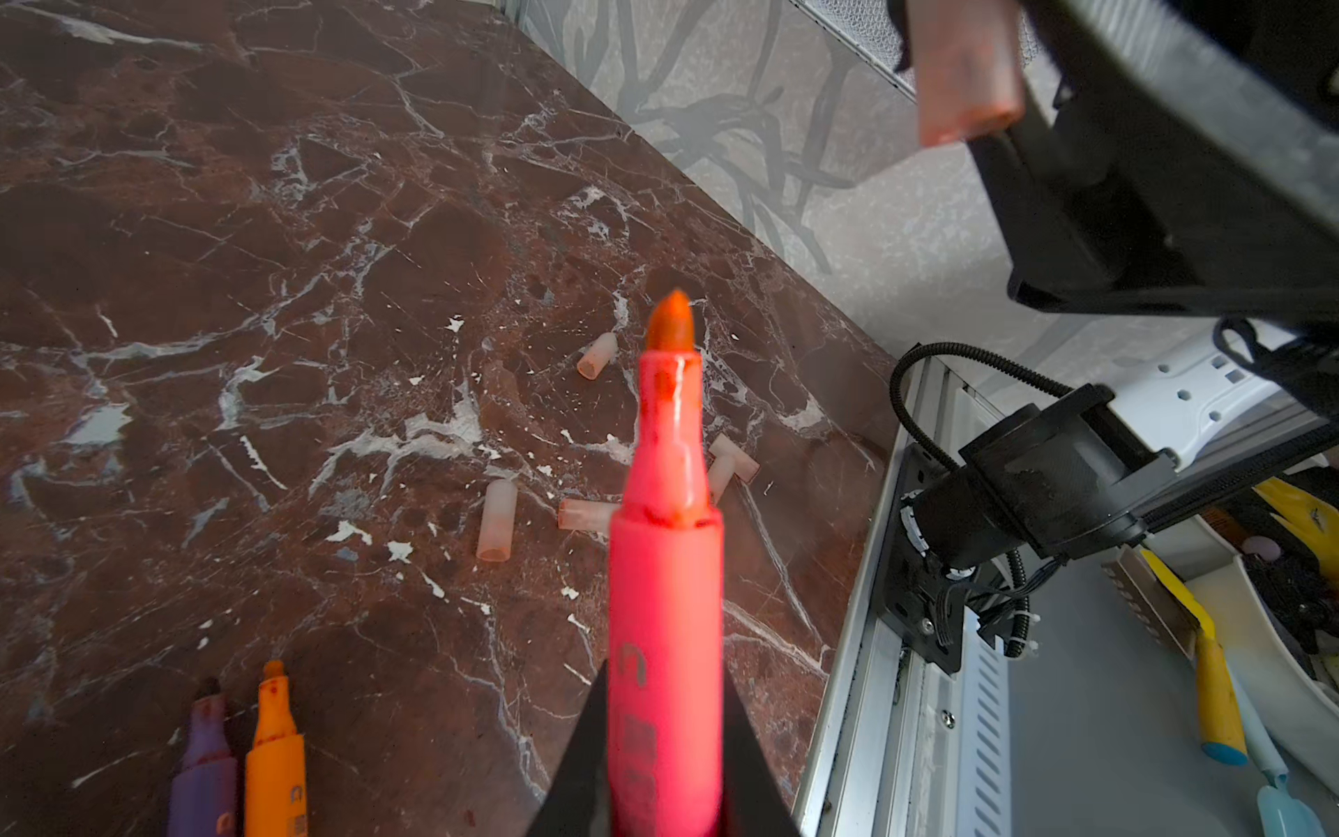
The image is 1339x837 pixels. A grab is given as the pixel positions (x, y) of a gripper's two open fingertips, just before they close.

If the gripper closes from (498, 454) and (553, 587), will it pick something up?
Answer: No

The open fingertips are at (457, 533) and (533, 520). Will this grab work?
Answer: Yes

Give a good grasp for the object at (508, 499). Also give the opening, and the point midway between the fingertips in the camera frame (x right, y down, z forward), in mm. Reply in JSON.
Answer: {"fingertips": [[457, 517], [533, 528]], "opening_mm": 37, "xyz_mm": [-87, 51, 240]}

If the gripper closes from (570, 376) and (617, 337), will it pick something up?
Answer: Yes

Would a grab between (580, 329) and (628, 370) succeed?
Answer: Yes

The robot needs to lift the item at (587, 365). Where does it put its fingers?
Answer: [[576, 342], [620, 372]]

